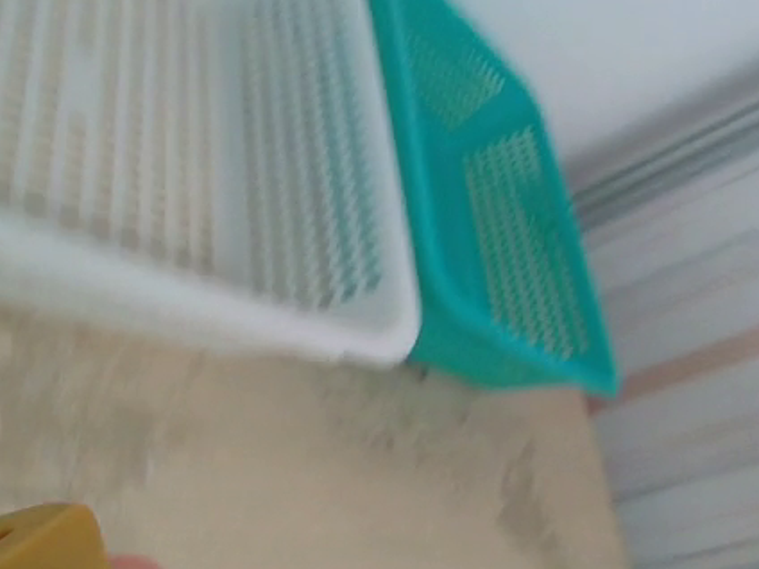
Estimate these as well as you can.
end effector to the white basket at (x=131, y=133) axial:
30.6 cm.
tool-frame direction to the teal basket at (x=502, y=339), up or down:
Down.
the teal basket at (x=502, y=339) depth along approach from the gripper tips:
29.8 cm.
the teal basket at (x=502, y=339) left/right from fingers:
Right 3.7 cm.
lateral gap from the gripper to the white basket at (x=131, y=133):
Left 17.1 cm.
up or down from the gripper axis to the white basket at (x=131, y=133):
Down.
